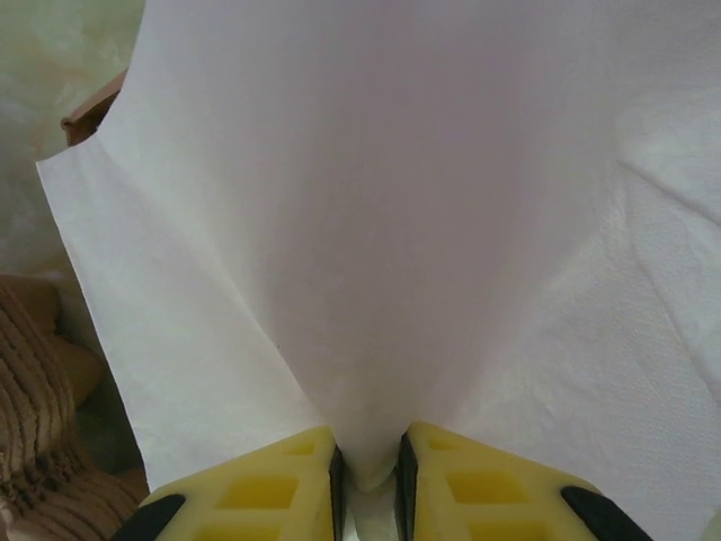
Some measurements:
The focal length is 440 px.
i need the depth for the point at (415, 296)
Looks like 5.5 inches.
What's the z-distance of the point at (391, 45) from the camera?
I'd say 5.4 inches.
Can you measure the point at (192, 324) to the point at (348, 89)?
About 3.4 inches.
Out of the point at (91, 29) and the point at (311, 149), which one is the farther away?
The point at (91, 29) is the more distant one.
